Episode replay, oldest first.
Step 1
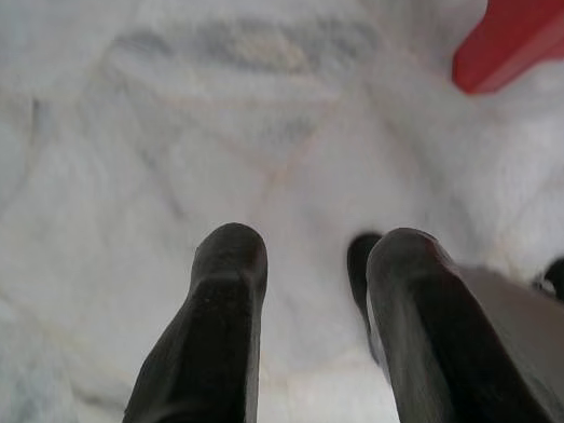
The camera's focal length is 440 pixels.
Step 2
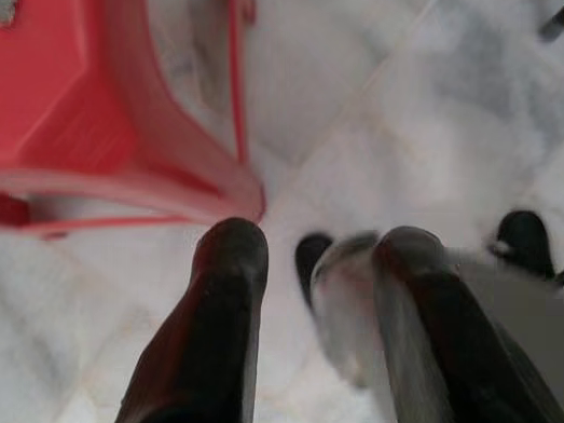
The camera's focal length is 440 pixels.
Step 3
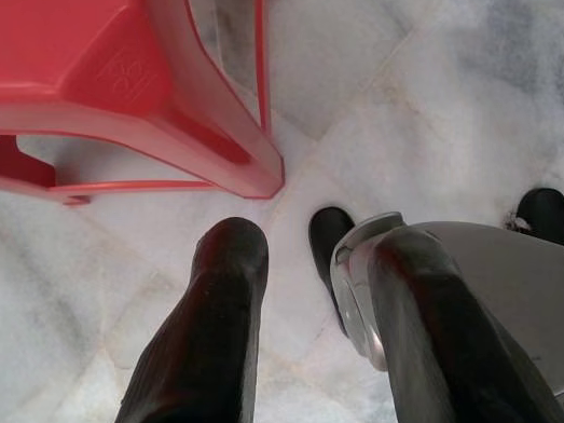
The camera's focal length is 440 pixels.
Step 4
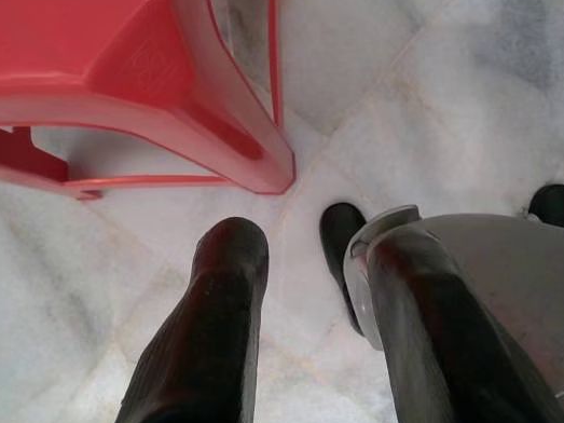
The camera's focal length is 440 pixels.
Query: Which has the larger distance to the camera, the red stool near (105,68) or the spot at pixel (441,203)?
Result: The spot at pixel (441,203).
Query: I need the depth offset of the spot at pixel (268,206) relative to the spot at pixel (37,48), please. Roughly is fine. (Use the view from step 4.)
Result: About 44 centimetres further away.
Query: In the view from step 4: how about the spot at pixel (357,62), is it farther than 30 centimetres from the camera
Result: Yep.
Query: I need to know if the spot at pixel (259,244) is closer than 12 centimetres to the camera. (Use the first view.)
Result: Yep.
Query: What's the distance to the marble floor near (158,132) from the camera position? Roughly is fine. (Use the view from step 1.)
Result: It's about 64 centimetres away.
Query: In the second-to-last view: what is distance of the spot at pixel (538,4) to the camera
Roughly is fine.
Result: Estimated at 60 centimetres.
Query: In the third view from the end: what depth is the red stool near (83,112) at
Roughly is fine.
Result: Somewhere near 19 centimetres.
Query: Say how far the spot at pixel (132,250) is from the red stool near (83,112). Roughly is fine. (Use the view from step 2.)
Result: I'd say 46 centimetres.
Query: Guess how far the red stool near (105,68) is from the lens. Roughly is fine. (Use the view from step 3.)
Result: Roughly 20 centimetres from the viewpoint.
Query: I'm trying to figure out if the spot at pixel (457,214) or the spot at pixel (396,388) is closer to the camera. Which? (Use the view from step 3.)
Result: The spot at pixel (396,388), I think.
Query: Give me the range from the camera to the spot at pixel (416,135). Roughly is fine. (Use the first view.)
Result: Around 61 centimetres.
